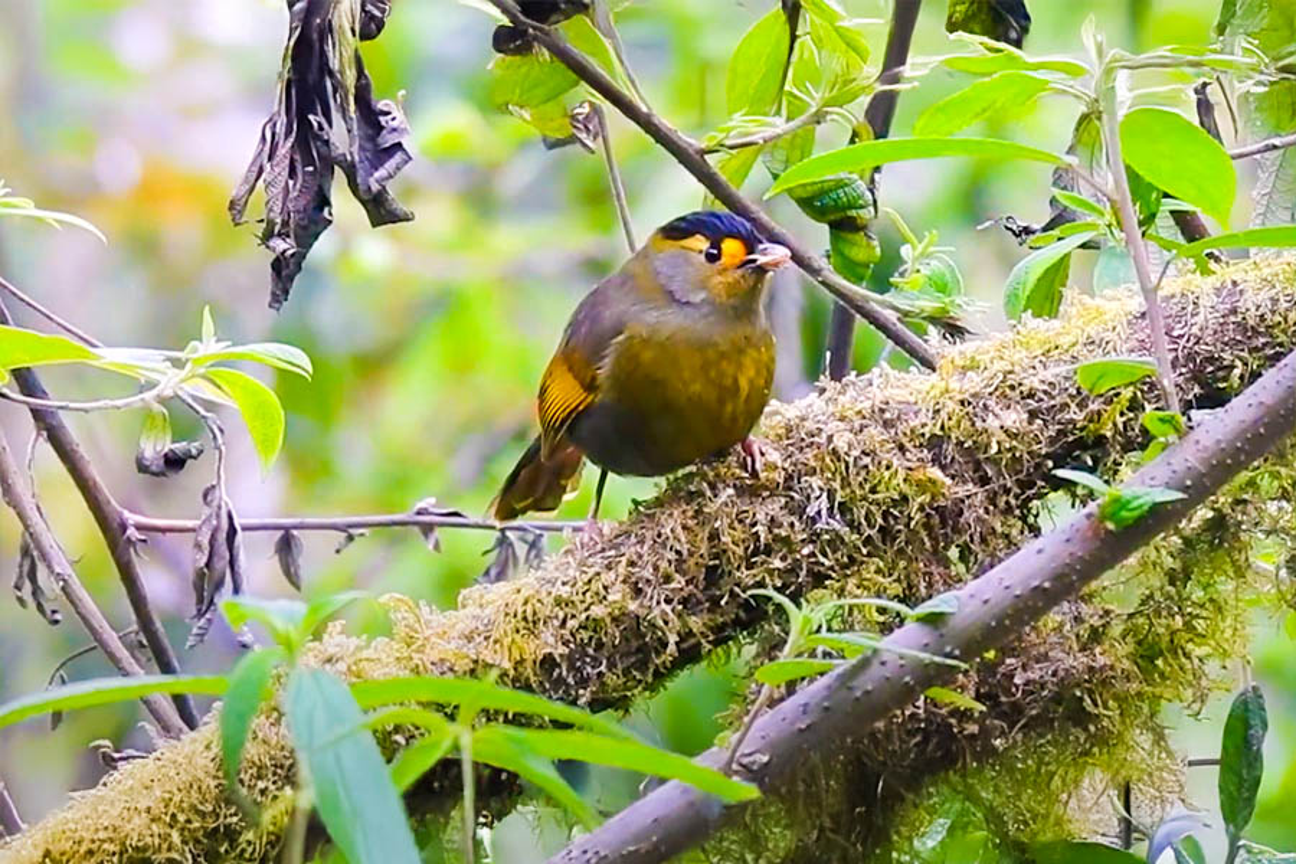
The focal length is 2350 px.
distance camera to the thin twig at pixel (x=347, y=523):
820 millimetres
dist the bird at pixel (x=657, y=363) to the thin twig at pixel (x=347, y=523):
128 millimetres
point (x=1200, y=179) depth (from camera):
627 millimetres
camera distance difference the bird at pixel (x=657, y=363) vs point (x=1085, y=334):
132 millimetres
